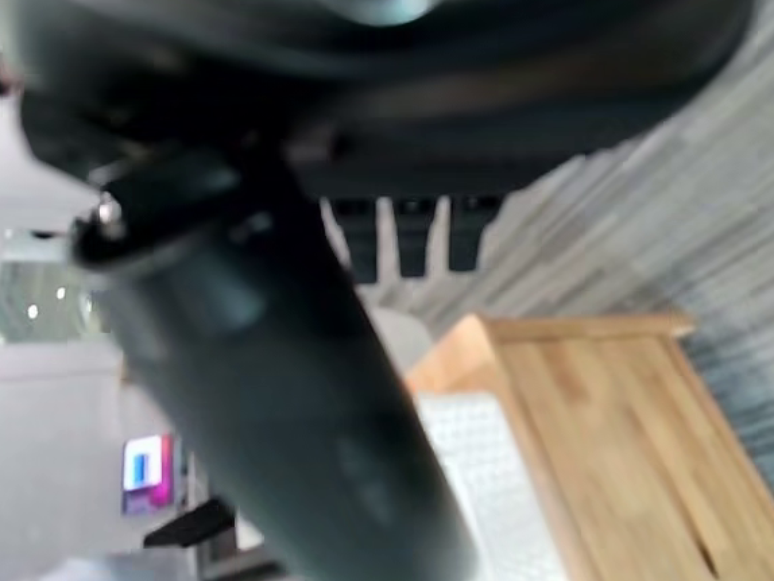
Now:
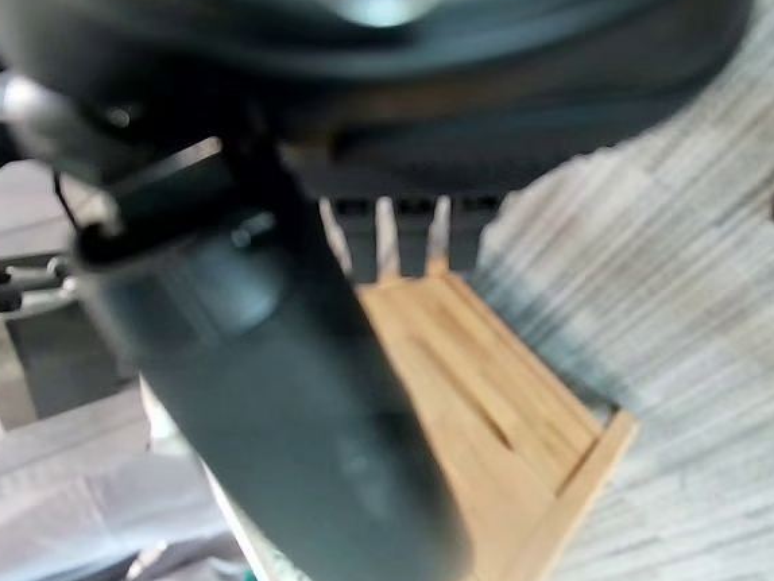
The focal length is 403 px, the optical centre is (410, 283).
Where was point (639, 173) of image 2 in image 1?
out of view
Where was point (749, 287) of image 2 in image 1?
out of view
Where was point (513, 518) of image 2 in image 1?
out of view
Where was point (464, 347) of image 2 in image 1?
[677, 432]
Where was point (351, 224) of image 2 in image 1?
on the gripper
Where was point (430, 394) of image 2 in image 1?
[635, 479]
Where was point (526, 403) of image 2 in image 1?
[743, 530]
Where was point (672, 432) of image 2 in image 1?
out of view
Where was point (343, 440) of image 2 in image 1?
moved
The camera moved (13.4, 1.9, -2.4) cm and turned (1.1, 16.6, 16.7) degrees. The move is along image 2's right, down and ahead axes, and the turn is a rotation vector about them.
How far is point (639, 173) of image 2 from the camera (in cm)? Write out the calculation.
Same point in image 1: out of view, so can't triangulate
Depth ~ 60.4 cm
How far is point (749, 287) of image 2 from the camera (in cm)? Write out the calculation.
Same point in image 1: out of view, so can't triangulate
Depth ~ 54.7 cm
